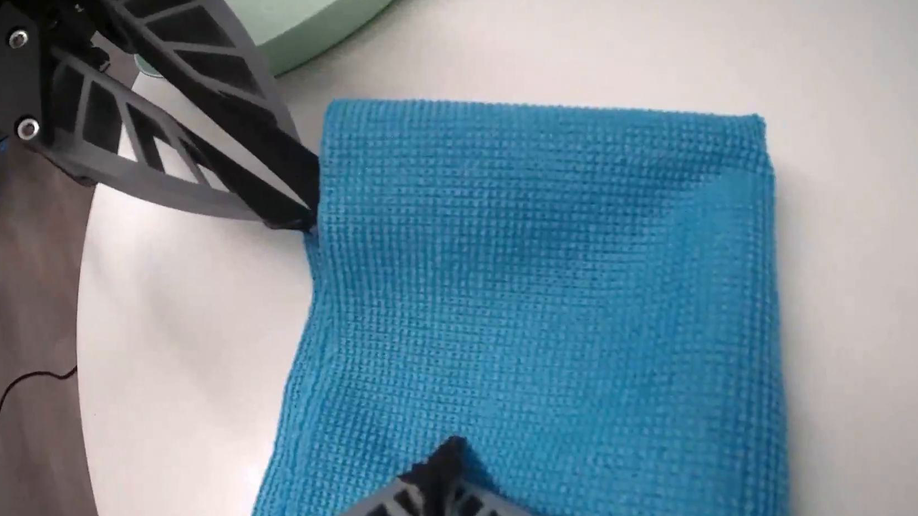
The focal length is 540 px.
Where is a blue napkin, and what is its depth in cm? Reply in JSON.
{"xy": [541, 283], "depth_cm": 12.9}
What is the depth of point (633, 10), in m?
0.176
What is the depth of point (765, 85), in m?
0.143
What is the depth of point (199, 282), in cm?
19.0
